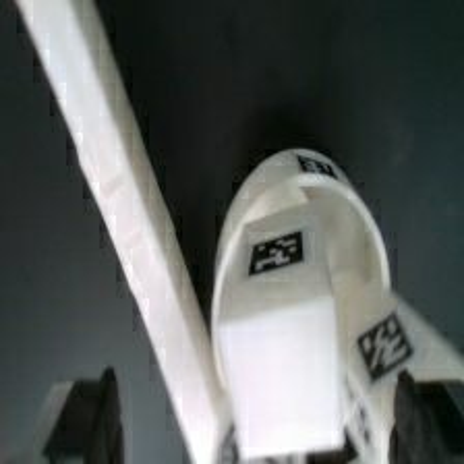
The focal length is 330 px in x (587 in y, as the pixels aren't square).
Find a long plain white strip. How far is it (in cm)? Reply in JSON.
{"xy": [125, 208], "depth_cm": 17.0}
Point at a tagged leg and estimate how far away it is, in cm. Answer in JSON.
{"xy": [291, 259], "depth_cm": 11.8}
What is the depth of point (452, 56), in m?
0.19
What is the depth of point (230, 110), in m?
0.19
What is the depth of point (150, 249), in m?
0.18
